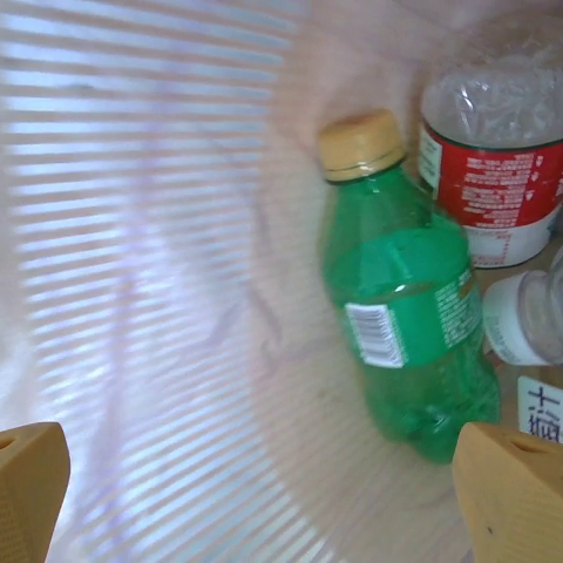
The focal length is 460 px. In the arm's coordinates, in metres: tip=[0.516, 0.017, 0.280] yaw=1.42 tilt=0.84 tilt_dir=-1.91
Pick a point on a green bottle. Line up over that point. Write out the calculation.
Green bottle: at (407, 329)
Where the gripper would land: (527, 287)
Gap right in the image: about -0.024 m
Gap up in the image: about -0.012 m
Image right, in the arm's axes = (cos(yaw), sin(yaw)) = (cos(1.42), sin(1.42)) = (0.150, 0.989)
Image up, in the arm's axes = (-sin(yaw), cos(yaw)) = (-0.989, 0.150)
Move = gap right * image right + gap up * image up = -0.024 * (0.150, 0.989) + (-0.012) * (-0.989, 0.150) = (0.008, -0.026) m
Target = tip + move = (0.516, 0.017) + (0.008, -0.026) = (0.524, -0.009) m
Length of the move = sqrt(0.008^2 + (-0.026)^2) = 0.027 m
Lined up before moving (within 0.02 m)? 0.027 >= 0.02, so no
